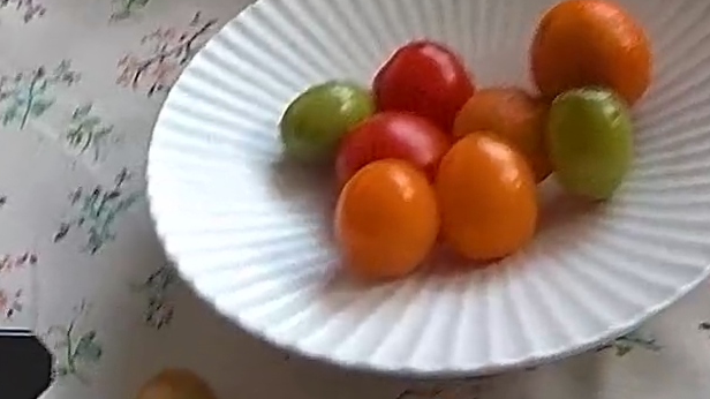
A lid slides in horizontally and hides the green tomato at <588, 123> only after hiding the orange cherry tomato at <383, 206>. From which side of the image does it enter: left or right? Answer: left
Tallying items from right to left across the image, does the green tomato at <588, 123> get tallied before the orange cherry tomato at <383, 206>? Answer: yes
